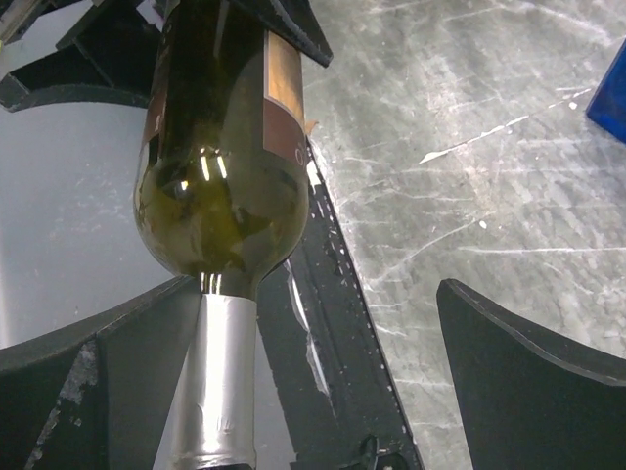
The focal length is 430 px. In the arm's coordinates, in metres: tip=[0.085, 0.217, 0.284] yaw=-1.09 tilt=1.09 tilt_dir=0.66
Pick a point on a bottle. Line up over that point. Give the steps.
Bottle: at (221, 205)
Where the gripper would land: (419, 305)
Error right in the picture ≈ -0.033 m
Error up in the picture ≈ 0.030 m
Picture right, in the arm's axes = (cos(yaw), sin(yaw)) = (cos(-1.09), sin(-1.09)) = (0.462, -0.887)
Picture up, in the arm's axes = (-sin(yaw), cos(yaw)) = (0.887, 0.462)
Move = error right × picture right + error up × picture up = -0.033 × (0.462, -0.887) + 0.030 × (0.887, 0.462) = (0.011, 0.043) m
New position = tip + move = (0.085, 0.217) + (0.011, 0.043) = (0.096, 0.260) m
Distance to move = √(0.011² + 0.043²) = 0.044 m
Lined up before the move (within 0.02 m)? 0.044 ≥ 0.02, so no
